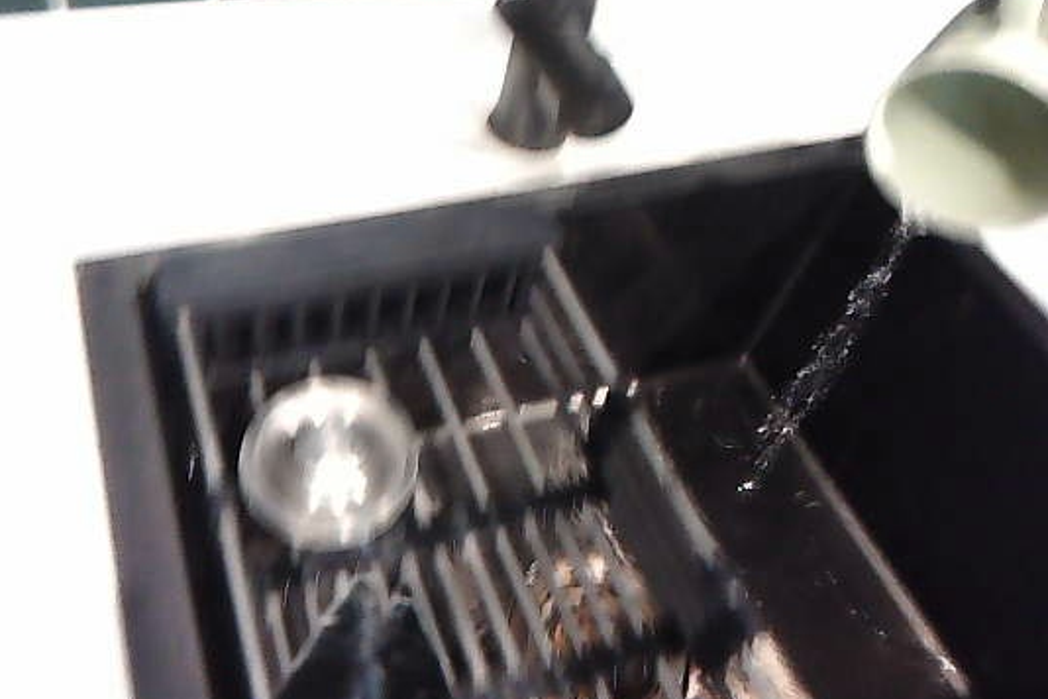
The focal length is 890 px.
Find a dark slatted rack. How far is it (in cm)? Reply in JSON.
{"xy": [473, 474], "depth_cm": 45.6}
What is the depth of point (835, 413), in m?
0.632
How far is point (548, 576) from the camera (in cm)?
42.9
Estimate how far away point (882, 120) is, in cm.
41.6
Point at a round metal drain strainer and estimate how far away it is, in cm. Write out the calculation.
Position in the image: (330, 460)
Edge pixels: (319, 553), (337, 377)
Size in the image = sqrt((337 - 319)**2 + (553 - 377)**2) = 177 px
True size ~ 9.0 cm
Depth = focal length * true size / size in the image = 890 * 9.0 / 177 = 45.3 cm
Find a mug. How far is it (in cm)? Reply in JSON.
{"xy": [984, 130], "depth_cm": 40.0}
